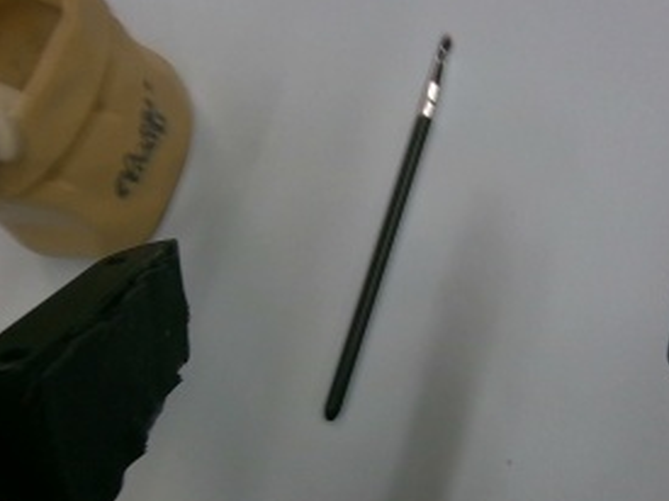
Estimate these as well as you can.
### Would you say the spot at pixel (611, 25) sits under 40 centimeters away from the camera? Yes or no?
yes

### Depth to the stick @ (388, 234), please.
19.3 centimeters

### How far is the spot at pixel (592, 49) from me, looking through this camera?
19.3 centimeters

### Say the depth of the spot at pixel (336, 409).
18.4 centimeters

